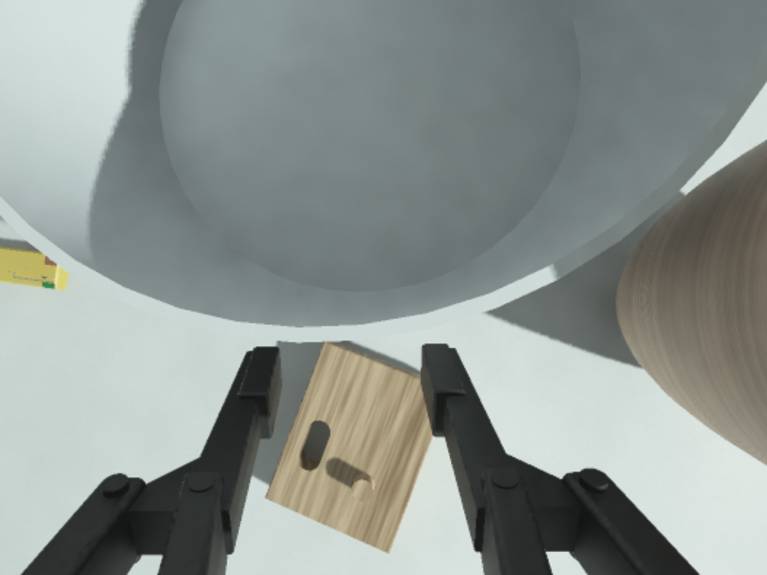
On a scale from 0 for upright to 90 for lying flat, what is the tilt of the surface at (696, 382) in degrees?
3
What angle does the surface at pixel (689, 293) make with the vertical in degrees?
3
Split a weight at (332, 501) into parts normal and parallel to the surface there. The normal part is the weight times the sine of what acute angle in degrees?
90
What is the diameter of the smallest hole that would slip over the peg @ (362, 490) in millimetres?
7
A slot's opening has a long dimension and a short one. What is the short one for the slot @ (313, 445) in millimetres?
9
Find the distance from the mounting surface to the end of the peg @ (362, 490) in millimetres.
8
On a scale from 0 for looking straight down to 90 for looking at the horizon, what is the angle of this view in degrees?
3
